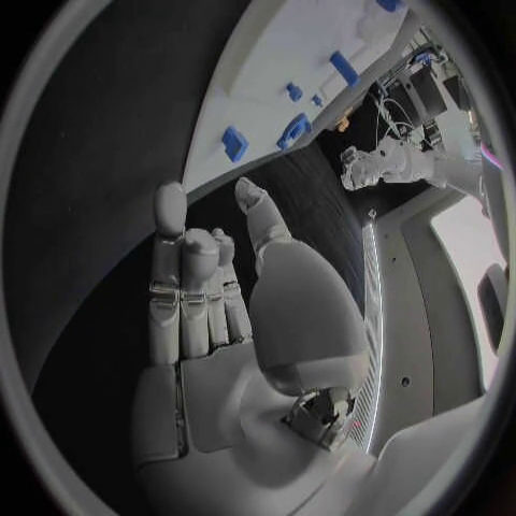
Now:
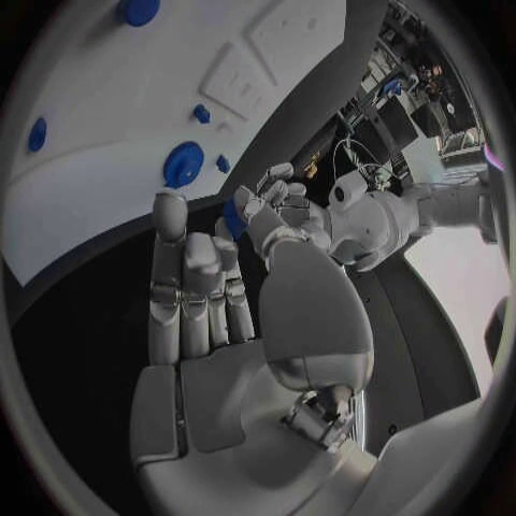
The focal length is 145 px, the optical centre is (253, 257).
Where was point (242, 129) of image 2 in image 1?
[322, 104]
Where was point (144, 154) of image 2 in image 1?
[287, 116]
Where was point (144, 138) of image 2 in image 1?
[293, 107]
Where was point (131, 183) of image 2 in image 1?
[273, 131]
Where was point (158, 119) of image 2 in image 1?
[302, 99]
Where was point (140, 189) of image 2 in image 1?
[273, 136]
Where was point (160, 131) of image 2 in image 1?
[299, 105]
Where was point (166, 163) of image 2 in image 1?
[290, 123]
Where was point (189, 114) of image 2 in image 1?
[311, 98]
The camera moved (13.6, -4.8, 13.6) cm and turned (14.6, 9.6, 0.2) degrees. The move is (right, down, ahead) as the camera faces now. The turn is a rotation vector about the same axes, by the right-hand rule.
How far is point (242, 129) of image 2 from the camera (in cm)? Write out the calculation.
In image 1: (322, 104)
Lens distortion: too large to triangulate
Depth ≈ 21.0 cm
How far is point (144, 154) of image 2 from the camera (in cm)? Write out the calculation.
In image 1: (287, 116)
Lens distortion: too large to triangulate
Depth ≈ 11.4 cm
